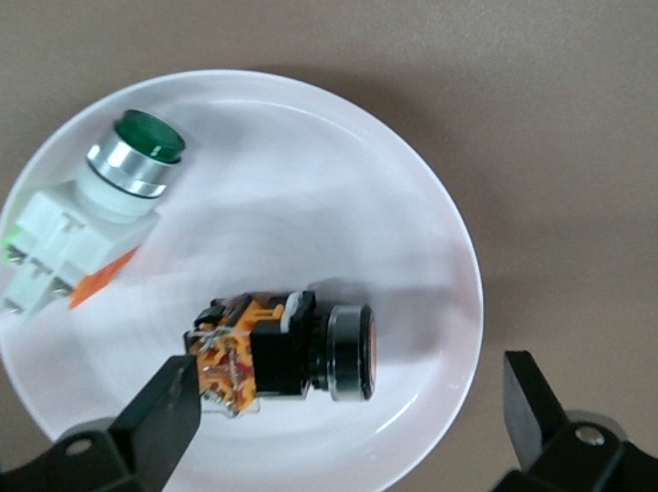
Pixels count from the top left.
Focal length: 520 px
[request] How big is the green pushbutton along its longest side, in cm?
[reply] 2.3 cm
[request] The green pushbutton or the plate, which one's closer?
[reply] the green pushbutton
